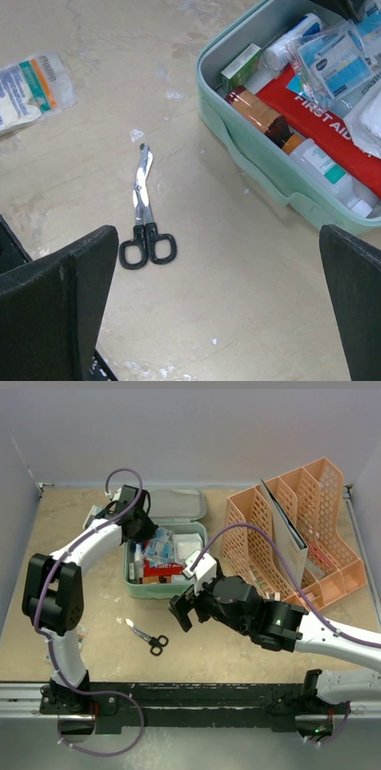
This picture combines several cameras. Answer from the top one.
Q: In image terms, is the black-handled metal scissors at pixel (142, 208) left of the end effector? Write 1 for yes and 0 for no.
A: 1
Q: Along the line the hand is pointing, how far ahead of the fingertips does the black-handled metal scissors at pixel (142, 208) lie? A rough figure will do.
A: Approx. 15 cm.
